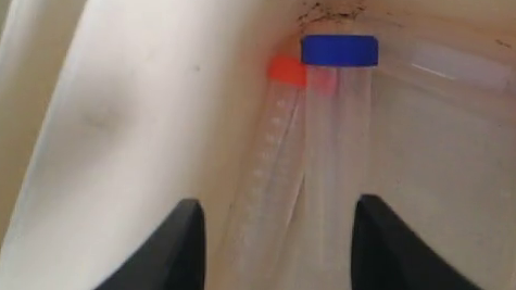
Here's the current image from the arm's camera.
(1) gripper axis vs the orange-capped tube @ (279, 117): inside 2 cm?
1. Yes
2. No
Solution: 2
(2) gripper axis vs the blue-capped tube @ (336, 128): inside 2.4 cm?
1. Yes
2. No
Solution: 2
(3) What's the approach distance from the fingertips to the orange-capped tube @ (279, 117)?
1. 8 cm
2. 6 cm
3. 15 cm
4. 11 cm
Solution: 3
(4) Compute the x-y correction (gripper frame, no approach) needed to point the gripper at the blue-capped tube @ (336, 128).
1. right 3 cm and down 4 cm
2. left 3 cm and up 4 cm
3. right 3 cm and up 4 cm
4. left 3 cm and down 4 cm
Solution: 1
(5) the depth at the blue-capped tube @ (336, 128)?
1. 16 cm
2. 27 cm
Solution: 2
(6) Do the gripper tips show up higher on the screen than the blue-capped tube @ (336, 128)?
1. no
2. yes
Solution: 1
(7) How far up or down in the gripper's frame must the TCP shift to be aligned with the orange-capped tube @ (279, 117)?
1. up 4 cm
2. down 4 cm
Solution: 2
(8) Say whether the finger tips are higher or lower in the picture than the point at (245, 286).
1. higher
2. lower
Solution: 1
